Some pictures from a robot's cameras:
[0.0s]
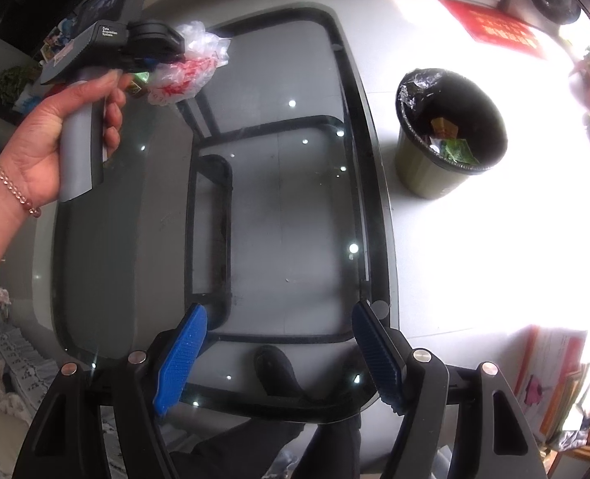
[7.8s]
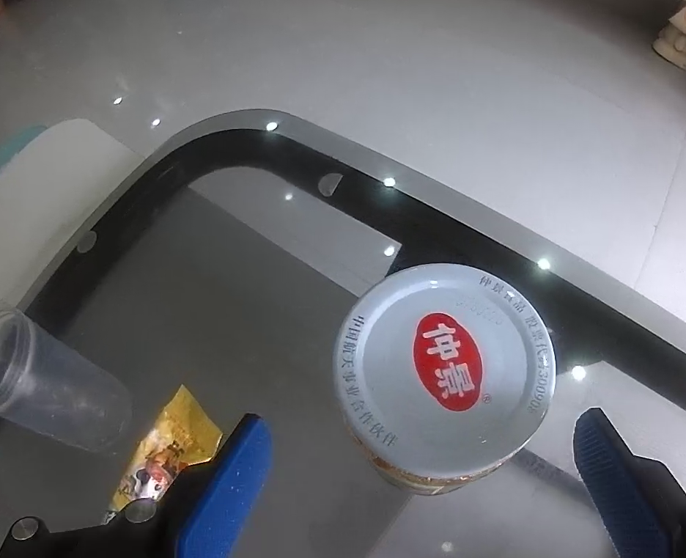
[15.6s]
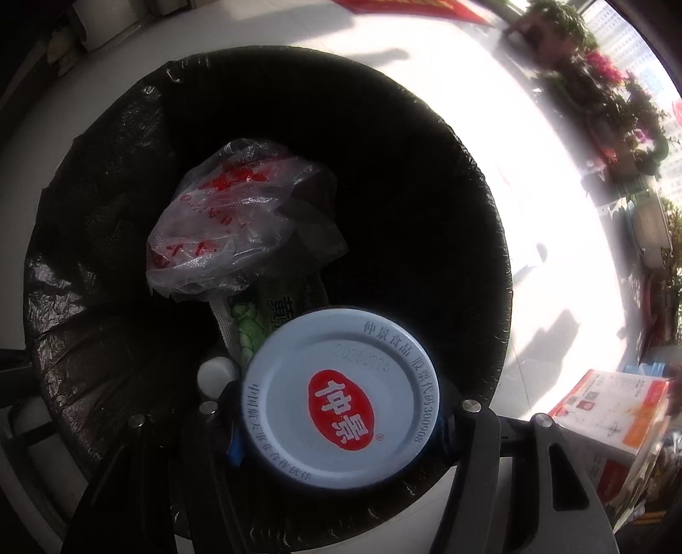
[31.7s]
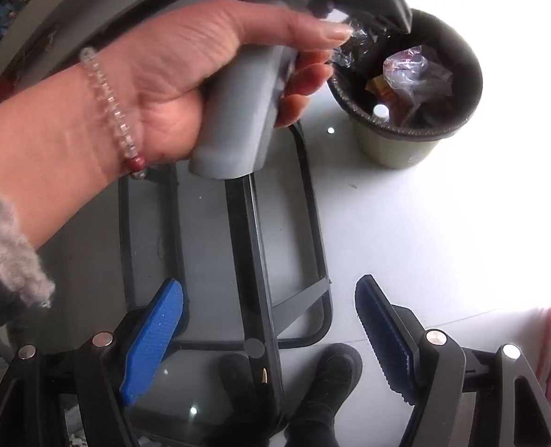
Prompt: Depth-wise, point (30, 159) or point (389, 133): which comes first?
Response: point (30, 159)

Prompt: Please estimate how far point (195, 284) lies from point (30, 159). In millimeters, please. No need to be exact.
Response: 721

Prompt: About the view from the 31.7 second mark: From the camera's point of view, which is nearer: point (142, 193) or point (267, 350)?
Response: point (267, 350)

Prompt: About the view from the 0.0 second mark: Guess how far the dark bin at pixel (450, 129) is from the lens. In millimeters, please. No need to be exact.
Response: 527

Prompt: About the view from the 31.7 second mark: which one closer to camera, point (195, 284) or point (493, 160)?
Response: point (493, 160)

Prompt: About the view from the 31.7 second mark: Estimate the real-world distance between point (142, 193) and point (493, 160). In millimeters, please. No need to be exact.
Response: 926

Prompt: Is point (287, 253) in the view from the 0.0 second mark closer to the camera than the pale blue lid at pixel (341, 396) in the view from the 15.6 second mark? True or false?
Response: false

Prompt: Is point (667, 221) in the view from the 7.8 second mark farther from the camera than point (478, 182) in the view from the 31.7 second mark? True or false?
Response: true

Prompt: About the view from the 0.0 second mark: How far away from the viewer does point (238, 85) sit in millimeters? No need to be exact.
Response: 595

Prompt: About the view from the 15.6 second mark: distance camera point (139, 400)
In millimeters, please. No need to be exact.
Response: 132

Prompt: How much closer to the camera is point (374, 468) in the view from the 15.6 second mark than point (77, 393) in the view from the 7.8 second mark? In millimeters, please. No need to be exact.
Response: 127

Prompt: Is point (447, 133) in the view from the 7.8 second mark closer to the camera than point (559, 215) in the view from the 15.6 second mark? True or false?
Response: false

